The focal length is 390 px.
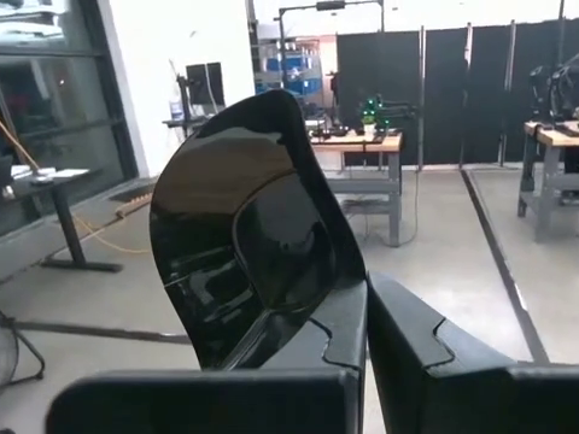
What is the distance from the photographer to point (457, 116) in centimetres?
470.4

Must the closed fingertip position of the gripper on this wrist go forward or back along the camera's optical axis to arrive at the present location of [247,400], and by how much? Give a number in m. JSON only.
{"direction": "back", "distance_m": 0.071}

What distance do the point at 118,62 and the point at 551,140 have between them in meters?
4.684

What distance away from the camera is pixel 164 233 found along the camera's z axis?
151mm

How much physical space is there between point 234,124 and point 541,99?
3825 mm

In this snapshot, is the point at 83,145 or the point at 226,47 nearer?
the point at 83,145

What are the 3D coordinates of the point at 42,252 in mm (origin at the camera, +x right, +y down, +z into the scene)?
(-2075, 302, 3539)

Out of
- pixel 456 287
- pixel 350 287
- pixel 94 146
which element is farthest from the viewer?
pixel 94 146

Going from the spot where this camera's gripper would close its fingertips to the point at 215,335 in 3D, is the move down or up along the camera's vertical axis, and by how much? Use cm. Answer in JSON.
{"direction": "down", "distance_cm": 2.6}

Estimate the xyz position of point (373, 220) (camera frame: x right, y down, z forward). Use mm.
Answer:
(764, 27, 3488)

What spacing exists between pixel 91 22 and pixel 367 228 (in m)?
4.053

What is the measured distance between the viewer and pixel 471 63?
4.447 m

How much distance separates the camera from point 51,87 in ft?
14.344

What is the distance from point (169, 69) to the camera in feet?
17.359

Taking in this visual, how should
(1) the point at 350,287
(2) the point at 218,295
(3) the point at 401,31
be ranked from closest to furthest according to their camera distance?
(1) the point at 350,287
(2) the point at 218,295
(3) the point at 401,31

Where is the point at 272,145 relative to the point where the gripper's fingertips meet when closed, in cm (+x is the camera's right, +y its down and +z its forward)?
(-2.8, -4.1, 1.6)

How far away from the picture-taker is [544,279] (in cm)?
245.8

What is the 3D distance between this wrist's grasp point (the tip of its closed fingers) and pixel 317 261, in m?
0.023

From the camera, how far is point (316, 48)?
174.33 inches

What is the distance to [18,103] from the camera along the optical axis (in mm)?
4074

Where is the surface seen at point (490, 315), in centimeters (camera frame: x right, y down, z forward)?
(118.2, 58.0, 218.4)

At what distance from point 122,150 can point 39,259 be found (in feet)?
7.319

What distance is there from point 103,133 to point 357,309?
554.5 centimetres

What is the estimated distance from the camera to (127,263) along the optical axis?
329.1 cm

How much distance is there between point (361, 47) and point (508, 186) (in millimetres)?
2309

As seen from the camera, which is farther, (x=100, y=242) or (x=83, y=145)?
(x=83, y=145)
